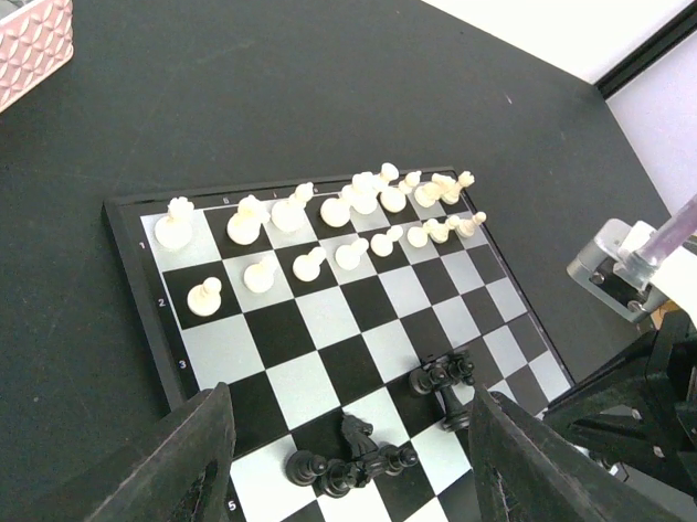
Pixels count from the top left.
Operator: What's the z-distance of point (481, 414) from the camera?
Robot: 8.7 cm
Operator: Estimate how far from the lens point (31, 419) is.
Robot: 17.5 cm
Operator: Between point (372, 179) and point (287, 502), which is further from where the shot was taken?
Robot: point (372, 179)
Operator: Tell me if point (598, 383) is nearer to the camera than 10 cm.
Robot: no
